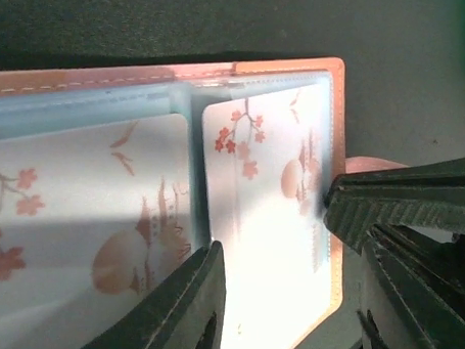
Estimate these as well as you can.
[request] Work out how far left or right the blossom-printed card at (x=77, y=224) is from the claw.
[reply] Probably 3.9cm to the left.
